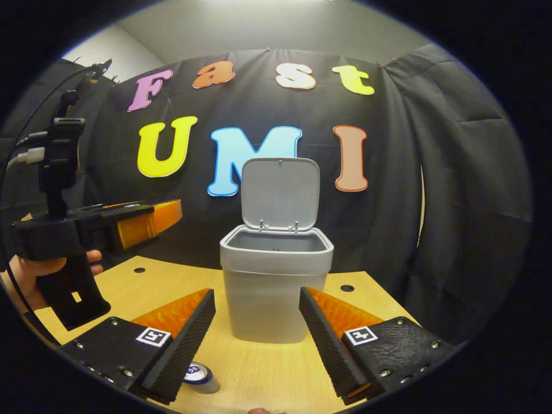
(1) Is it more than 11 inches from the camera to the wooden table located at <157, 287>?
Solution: Yes
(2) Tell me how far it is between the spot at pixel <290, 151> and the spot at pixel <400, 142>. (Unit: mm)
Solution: Approx. 533 millimeters
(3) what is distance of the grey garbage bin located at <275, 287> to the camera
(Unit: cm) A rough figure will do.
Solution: Approx. 26 centimeters
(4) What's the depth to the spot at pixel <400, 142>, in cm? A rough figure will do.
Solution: Approx. 64 centimeters
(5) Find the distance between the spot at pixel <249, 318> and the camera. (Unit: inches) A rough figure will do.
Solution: Approx. 11 inches
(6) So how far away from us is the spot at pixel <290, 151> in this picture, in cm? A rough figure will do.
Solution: Approx. 62 centimeters
